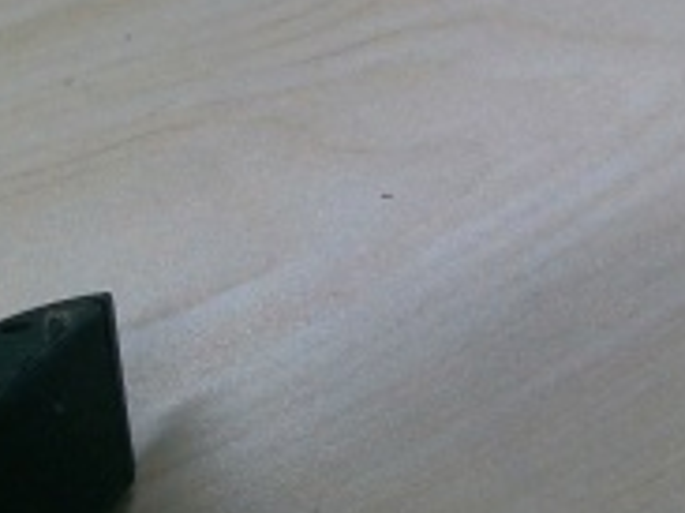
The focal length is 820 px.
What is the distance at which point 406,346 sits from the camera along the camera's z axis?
0.349 ft

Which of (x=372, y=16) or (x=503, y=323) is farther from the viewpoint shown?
(x=372, y=16)

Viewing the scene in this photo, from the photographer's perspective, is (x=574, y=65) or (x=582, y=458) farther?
(x=574, y=65)

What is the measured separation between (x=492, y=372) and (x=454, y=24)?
59 mm

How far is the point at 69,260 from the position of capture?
4.68 inches

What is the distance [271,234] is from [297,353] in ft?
0.061

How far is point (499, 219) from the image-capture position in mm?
113

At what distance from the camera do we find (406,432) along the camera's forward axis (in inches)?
3.98

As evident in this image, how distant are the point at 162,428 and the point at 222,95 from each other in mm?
52

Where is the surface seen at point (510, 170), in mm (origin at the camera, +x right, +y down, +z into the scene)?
(25, -12, 117)

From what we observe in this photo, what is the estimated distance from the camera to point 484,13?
131mm

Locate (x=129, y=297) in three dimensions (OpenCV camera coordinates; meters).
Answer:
(-0.028, 0.006, 0.115)

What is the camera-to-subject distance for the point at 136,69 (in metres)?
0.134

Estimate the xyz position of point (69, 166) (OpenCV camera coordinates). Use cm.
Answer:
(-4.0, -1.3, 12.6)

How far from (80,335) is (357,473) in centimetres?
3.7

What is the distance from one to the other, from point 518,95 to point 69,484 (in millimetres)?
82

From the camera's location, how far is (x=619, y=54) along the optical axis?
0.124m

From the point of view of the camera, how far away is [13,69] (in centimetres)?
13.7

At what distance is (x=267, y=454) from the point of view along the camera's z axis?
4.02 inches

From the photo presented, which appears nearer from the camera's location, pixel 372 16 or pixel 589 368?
pixel 589 368

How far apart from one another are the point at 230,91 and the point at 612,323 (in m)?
0.068
